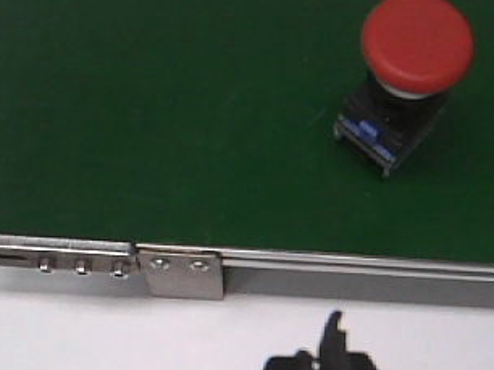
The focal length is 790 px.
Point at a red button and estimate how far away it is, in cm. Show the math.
Location: (417, 39)
Endpoints: (362, 43), (472, 43)
Size in the image = 472 - 362 = 110 px
Real size ≈ 3.7 cm
Depth = focal length * real size / size in the image = 790 * 3.7 / 110 = 26.6 cm
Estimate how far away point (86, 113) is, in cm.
32.9
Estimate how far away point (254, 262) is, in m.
0.323
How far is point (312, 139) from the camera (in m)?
0.333
